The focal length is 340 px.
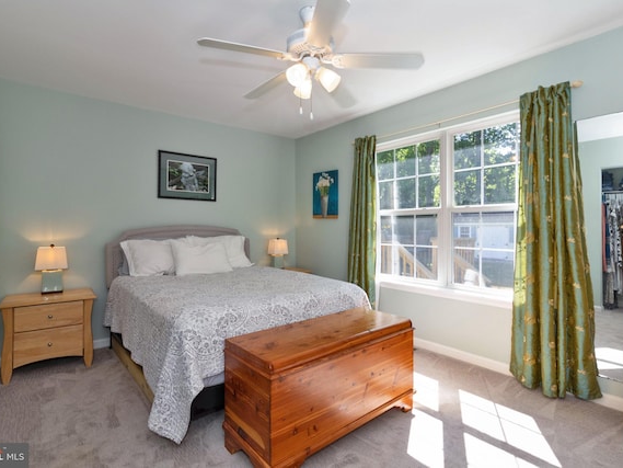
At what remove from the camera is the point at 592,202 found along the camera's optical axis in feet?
7.86

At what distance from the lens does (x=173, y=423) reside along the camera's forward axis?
177 cm

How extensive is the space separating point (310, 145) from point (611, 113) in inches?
125

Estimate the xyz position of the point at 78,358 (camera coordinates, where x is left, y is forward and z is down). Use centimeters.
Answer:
(214, 310, 115)

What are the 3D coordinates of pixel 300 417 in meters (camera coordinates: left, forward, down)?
(0.05, 1.67, 0.89)

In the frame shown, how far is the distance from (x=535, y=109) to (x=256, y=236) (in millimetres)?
3303

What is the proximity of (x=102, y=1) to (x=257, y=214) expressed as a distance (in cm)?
294

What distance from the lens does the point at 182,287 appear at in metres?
2.61

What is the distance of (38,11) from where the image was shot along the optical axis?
2.05m

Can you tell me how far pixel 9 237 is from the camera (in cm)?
302

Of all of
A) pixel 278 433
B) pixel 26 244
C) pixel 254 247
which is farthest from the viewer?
pixel 254 247

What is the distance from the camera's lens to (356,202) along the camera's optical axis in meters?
3.92

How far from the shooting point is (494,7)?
2064mm

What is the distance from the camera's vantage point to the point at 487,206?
305cm

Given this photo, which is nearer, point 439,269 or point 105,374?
point 105,374

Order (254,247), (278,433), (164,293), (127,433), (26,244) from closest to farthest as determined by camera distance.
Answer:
(278,433) < (127,433) < (164,293) < (26,244) < (254,247)

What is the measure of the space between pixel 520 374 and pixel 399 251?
1.56 metres

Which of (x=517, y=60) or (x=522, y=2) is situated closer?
(x=522, y=2)

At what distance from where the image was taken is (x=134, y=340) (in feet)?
8.04

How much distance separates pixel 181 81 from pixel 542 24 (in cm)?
276

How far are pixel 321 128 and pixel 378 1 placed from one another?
253 centimetres

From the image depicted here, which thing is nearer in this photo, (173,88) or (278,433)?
(278,433)

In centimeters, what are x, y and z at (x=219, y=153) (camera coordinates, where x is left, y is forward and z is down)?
(116, 429, -100)
